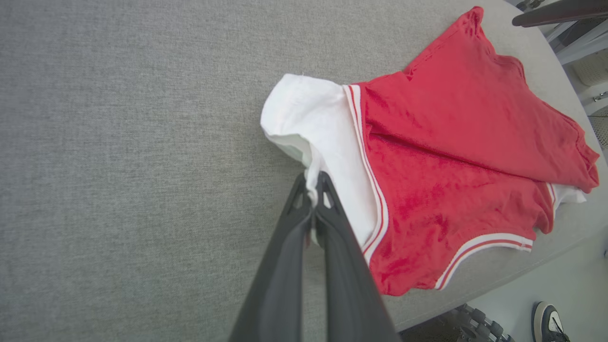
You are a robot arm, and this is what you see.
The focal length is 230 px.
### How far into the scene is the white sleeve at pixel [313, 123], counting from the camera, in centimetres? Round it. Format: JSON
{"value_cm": 16}

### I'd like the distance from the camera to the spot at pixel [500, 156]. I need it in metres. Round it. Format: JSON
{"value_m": 0.25}

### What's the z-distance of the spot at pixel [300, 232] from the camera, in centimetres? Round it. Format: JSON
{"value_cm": 7}

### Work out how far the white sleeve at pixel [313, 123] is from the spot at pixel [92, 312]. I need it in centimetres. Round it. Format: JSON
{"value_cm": 17}

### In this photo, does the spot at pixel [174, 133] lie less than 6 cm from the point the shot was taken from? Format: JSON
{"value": false}

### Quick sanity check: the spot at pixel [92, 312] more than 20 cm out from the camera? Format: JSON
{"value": false}

